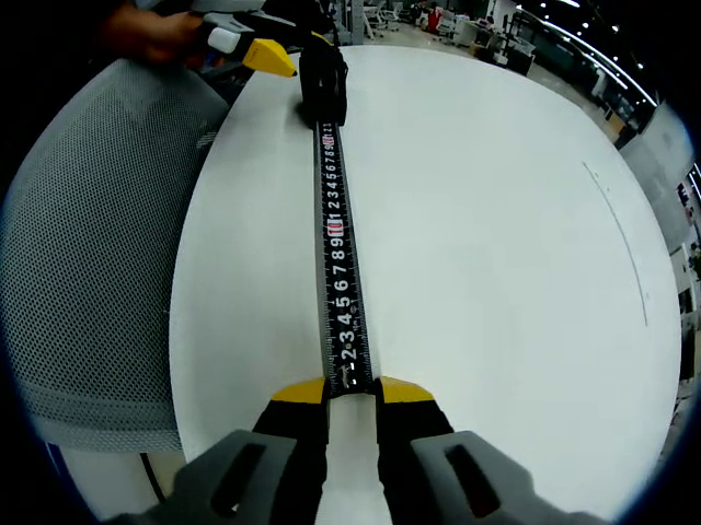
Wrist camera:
Input: How far does the camera sit from pixel (x=324, y=424)?
(a) 122 mm (b) 75 mm (c) 28 mm (d) 46 mm
Output: (b) 75 mm
Input: I want to know how far pixel (x=447, y=203) is from pixel (x=307, y=211).
(a) 114 mm (b) 65 mm
Output: (a) 114 mm
Input: Along the viewing direction, how far away is the blade at pixel (x=334, y=231)?
(a) 155 mm (b) 458 mm (c) 789 mm (d) 266 mm
Output: (a) 155 mm
Input: Checking: how far is pixel (x=307, y=265) from my camera right now?
(a) 92 mm (b) 467 mm (c) 272 mm (d) 158 mm
Output: (d) 158 mm
